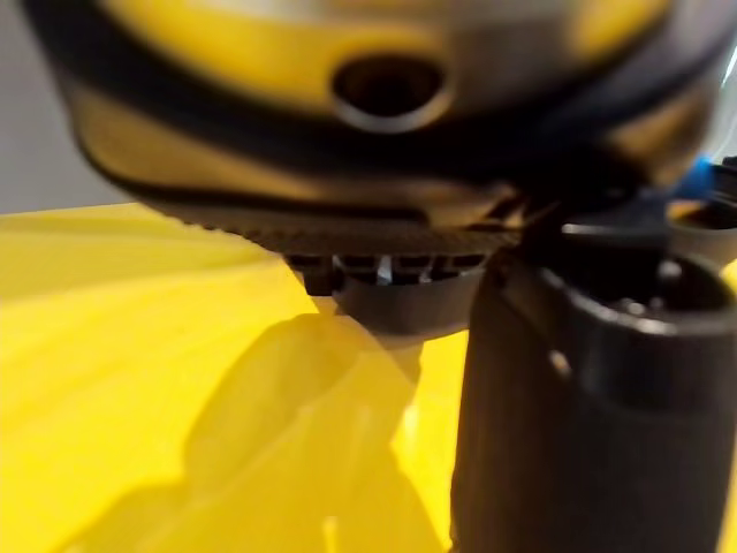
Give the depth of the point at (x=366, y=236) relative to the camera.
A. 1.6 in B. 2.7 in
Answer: B.
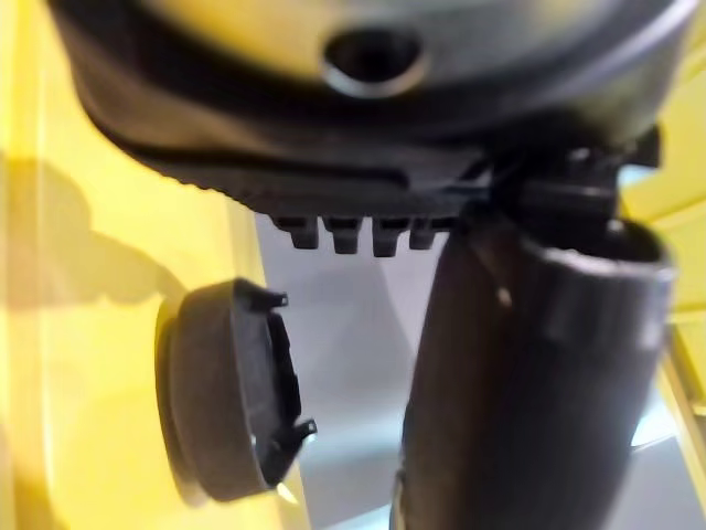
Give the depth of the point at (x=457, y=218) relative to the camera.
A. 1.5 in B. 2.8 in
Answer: B.
